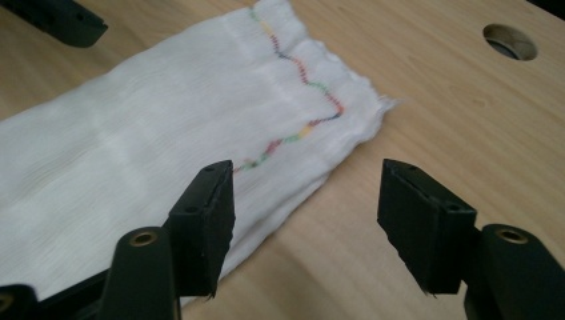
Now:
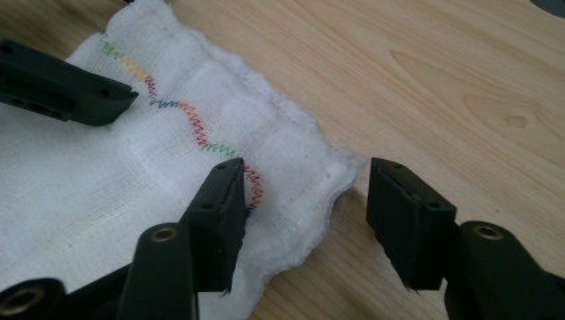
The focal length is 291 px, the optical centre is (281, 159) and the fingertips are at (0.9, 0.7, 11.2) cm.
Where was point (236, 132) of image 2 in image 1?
[326, 78]
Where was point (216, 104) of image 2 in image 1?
[313, 63]
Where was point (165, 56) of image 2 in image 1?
[285, 28]
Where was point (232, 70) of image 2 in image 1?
[319, 48]
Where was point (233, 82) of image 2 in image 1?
[322, 54]
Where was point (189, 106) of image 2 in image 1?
[298, 60]
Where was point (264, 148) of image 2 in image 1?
[342, 88]
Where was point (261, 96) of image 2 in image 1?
[337, 64]
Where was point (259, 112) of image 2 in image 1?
[337, 71]
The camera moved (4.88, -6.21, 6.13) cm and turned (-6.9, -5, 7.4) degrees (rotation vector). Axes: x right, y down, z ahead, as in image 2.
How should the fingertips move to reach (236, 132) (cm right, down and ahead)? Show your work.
Match in image 1: (326, 78)
Lens distortion: small
Corrected for the turn = (326, 78) rotated by (6.9, 5, -7.4) degrees = (341, 30)
Disparity in x = 341 − 236 = 105 px
Pixels from centre = 341 − 281 = 60 px
Depth = (focal length × move right − pixels from centre × move ahead) ÷ disparity = (291 × 4.88 − 60 × 6.13) ÷ 105 = (1420.08 − 367.8) ÷ 105 = 1052.28 ÷ 105 = 10.0 cm
Right of the camera = (x − centre x) × depth ÷ focal length = (236 − 281) × 10.0 ÷ 291 = -1.5 cm
Down from the camera = (y − centre y) × depth ÷ focal length = (132 − 159) × 10.0 ÷ 291 = -0.9 cm
Offset = (right, down, depth) − fingertips = (-1.5, -0.9, 10.0) − (0.9, 0.7, 11.2) = (-2.4, -1.6, -1.2) cm
Between the fingers? no
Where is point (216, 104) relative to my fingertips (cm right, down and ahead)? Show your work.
Match in image 1: (313, 63)
Lens distortion: small
Corrected for the turn = (313, 63) rotated by (6.9, 5, -7.4) degrees = (325, 16)
Disparity in x = 325 − 216 = 109 px
Pixels from centre = 325 − 281 = 44 px
Depth = (focal length × move right − pixels from centre × move ahead) ÷ disparity = (291 × 4.88 − 44 × 6.13) ÷ 109 = (1420.08 − 269.72) ÷ 109 = 1150.36 ÷ 109 = 10.6 cm
Right of the camera = (x − centre x) × depth ÷ focal length = (216 − 281) × 10.6 ÷ 291 = -2.4 cm
Down from the camera = (y − centre y) × depth ÷ focal length = (104 − 159) × 10.6 ÷ 291 = -2.0 cm
Offset = (right, down, depth) − fingertips = (-2.4, -2.0, 10.6) − (0.9, 0.7, 11.2) = (-3.3, -2.7, -0.6) cm
Between the fingers? no
